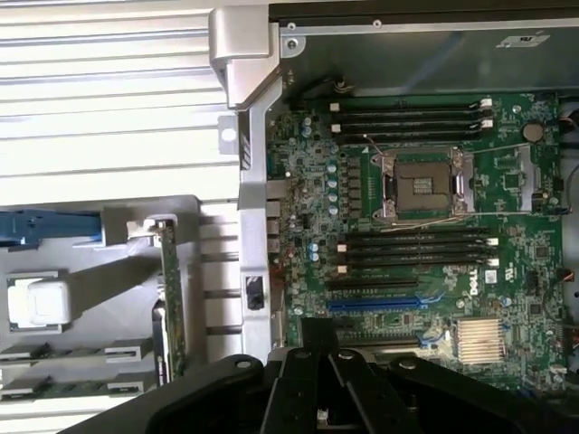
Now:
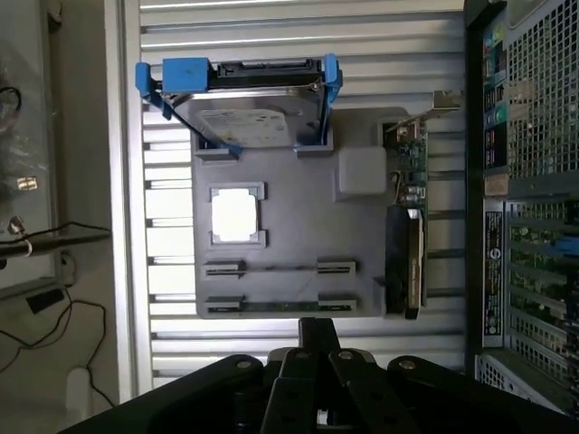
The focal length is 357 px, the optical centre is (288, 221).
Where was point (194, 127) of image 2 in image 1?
out of view
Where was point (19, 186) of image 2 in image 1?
out of view
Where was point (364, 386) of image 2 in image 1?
on the gripper
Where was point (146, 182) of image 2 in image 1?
out of view
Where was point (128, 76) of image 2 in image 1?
out of view
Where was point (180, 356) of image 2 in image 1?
out of view
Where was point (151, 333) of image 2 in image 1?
out of view
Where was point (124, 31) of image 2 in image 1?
out of view
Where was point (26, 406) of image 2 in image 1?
out of view
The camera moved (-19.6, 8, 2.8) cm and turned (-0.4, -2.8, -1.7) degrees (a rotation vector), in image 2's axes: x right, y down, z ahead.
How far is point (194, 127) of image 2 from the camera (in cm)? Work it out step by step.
Same point in image 1: out of view, so can't triangulate
Estimated depth ≈ 28.2 cm
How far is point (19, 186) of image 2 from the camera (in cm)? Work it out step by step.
Same point in image 1: out of view, so can't triangulate
Estimated depth ≈ 109.2 cm
